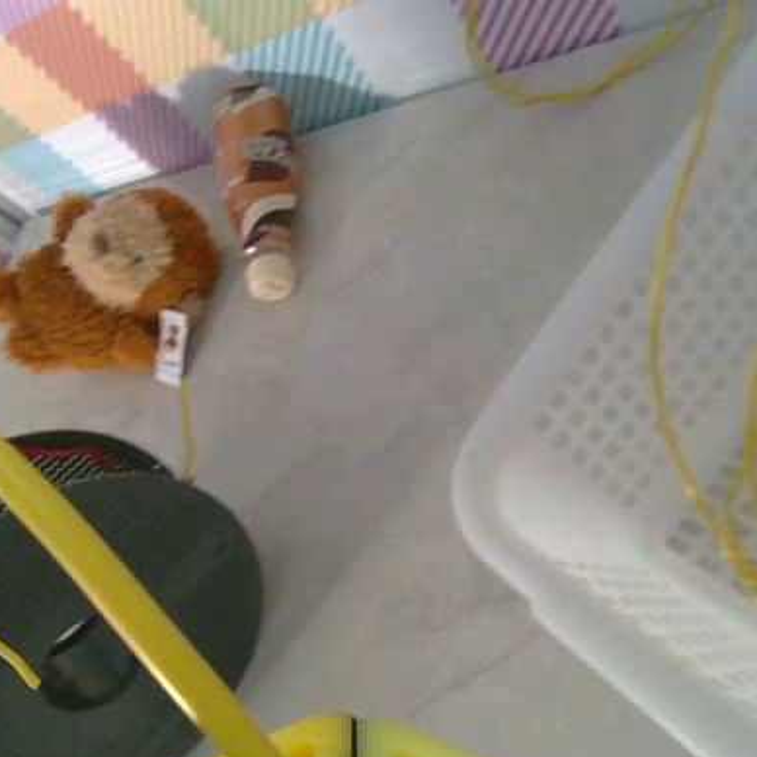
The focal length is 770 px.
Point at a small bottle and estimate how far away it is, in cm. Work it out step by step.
Location: (260, 176)
Opposite edges: (225, 197), (299, 186)
Span in pixels = √((299 − 225)² + (197 − 186)²) = 75 px
Real span ≈ 5.3 cm
Distance = focal length × real span / span in pixels = 770 × 5.3 / 75 = 54.4 cm
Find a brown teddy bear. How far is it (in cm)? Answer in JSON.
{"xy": [133, 254], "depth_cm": 54.6}
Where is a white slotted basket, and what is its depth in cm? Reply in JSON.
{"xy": [568, 492], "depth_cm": 30.7}
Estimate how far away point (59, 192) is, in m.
0.810
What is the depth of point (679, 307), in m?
0.297
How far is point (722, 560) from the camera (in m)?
0.317
